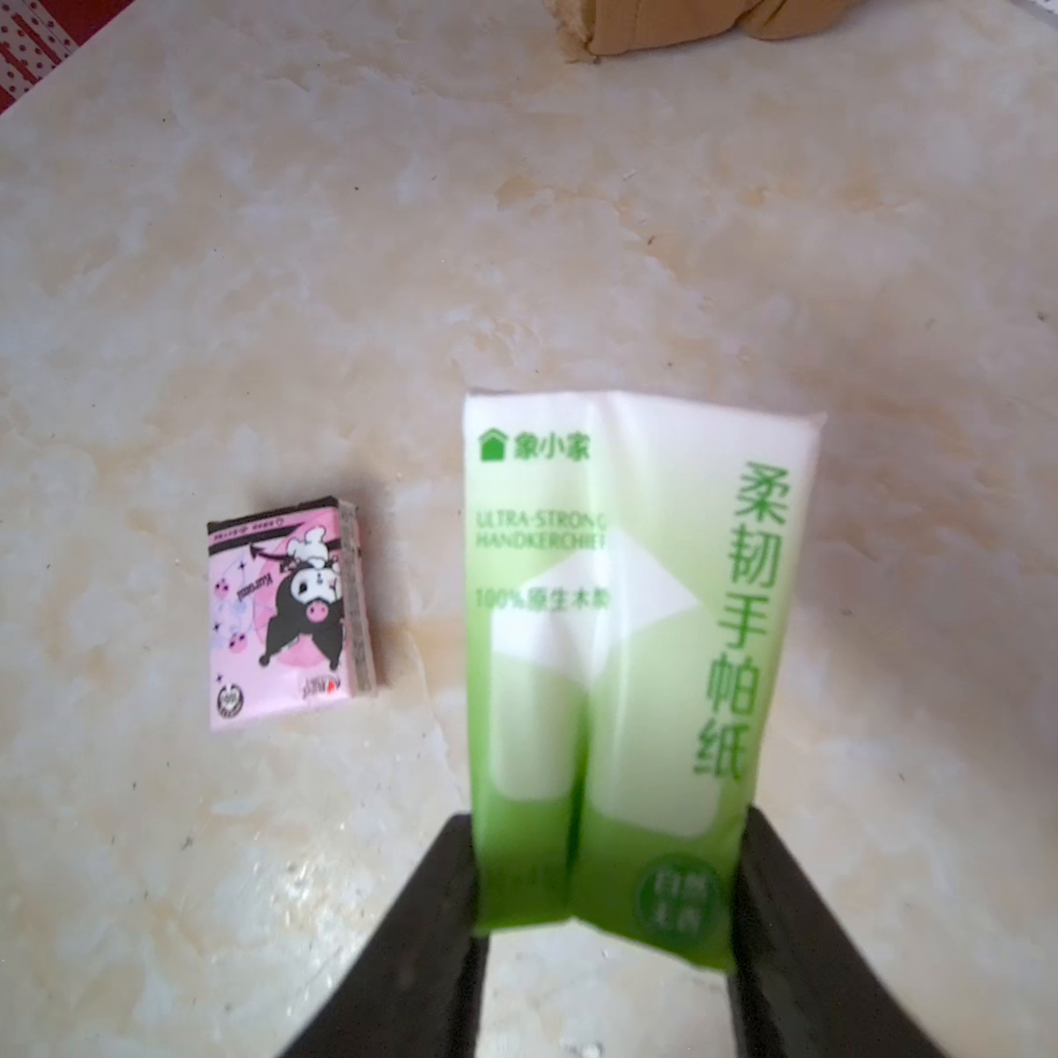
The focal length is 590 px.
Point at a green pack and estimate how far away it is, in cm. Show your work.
Pixel: (636, 501)
Endpoints: (468, 646), (771, 694)
Span in the image = sqrt((771 - 468)**2 + (694 - 646)**2) = 307 px
Actual span ~ 4.6 cm
Distance from the camera = focal length * actual span / span in the image = 590 * 4.6 / 307 = 8.8 cm
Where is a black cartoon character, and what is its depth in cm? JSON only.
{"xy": [307, 597], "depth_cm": 22.1}
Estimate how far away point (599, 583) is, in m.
0.09
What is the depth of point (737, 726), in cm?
8.8
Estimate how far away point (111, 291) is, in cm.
28.9
